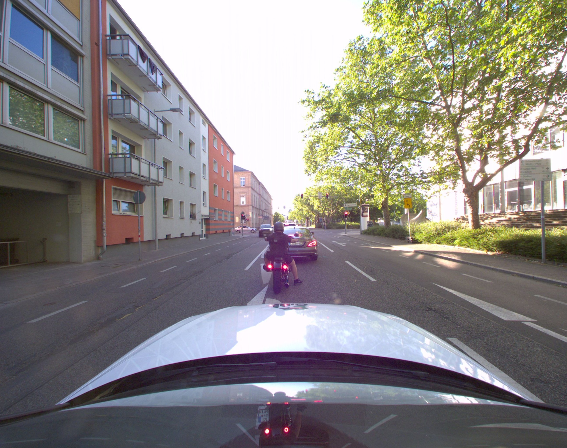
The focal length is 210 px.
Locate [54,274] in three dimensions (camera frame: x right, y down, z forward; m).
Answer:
(-7.77, 1.70, 7.07)

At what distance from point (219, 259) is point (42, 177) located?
7168mm

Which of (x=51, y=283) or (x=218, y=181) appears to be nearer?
(x=51, y=283)

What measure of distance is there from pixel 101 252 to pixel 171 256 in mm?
2834

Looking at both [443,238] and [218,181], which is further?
[218,181]

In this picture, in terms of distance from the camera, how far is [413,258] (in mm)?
9160

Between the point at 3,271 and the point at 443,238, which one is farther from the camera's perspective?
the point at 443,238

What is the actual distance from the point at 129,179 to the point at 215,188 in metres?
14.2

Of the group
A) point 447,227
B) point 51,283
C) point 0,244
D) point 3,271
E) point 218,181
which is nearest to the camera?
point 51,283

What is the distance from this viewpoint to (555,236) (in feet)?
24.9

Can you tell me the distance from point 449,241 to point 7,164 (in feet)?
61.1

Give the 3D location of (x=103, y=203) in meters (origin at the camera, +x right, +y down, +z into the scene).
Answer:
(-8.26, -0.86, 9.53)

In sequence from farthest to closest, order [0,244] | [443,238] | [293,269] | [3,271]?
[443,238] → [0,244] → [3,271] → [293,269]

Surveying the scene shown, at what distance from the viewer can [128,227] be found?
11.2 metres

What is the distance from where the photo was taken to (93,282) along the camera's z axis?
6.30m

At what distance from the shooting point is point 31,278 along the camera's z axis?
6.48 m

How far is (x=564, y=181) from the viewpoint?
17.0 meters

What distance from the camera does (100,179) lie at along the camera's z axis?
9.38m

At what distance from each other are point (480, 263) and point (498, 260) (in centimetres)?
96

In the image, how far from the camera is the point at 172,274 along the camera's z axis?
23.0 ft

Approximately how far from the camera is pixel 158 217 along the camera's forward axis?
44.8 ft

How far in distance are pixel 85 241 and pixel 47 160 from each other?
11.9 ft

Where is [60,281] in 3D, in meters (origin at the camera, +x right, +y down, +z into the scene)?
(-6.78, 1.72, 6.34)
